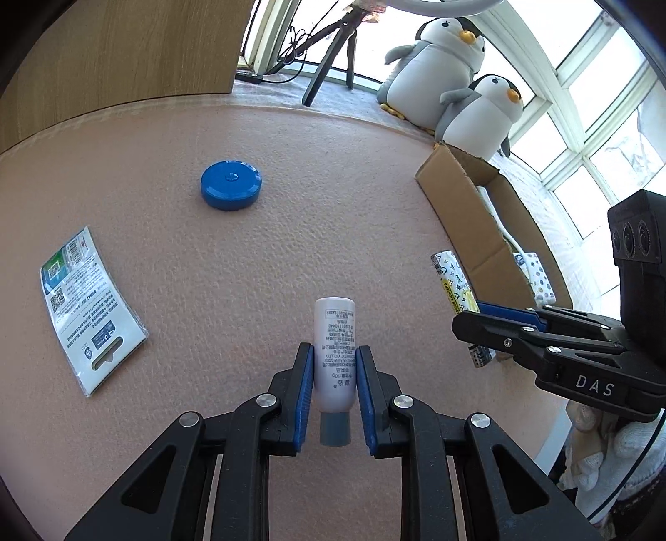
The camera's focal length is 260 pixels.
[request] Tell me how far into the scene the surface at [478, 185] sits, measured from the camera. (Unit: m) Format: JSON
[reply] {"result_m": 0.35}
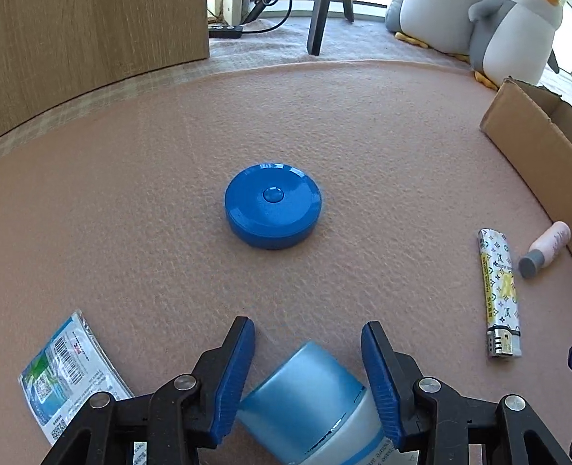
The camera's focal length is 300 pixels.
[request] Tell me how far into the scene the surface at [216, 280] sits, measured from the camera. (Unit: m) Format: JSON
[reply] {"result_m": 0.14}
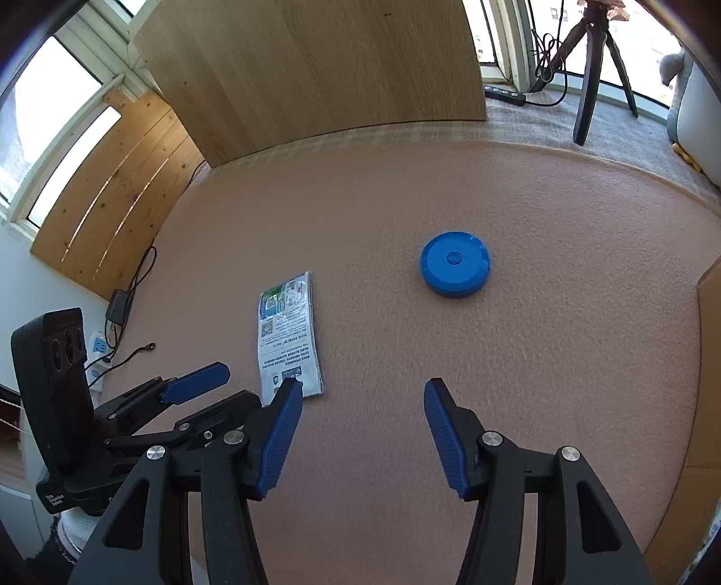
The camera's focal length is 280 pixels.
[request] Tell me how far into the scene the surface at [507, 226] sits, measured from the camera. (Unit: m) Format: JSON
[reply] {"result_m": 0.19}
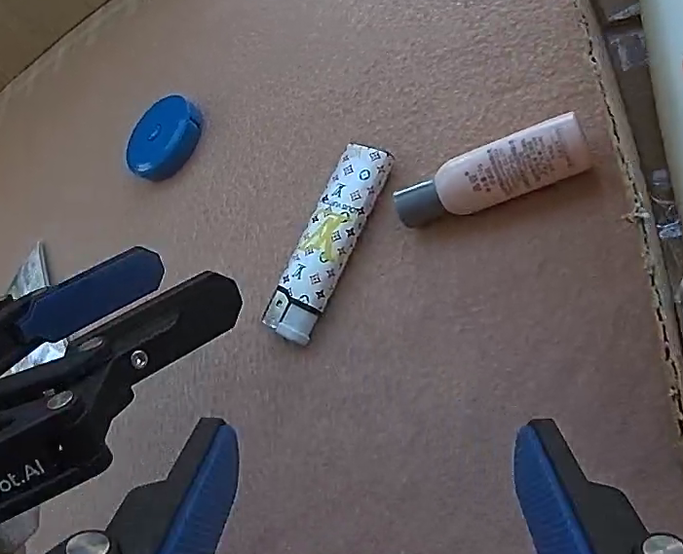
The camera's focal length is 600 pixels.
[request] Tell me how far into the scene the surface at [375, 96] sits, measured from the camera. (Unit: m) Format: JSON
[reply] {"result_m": 0.25}
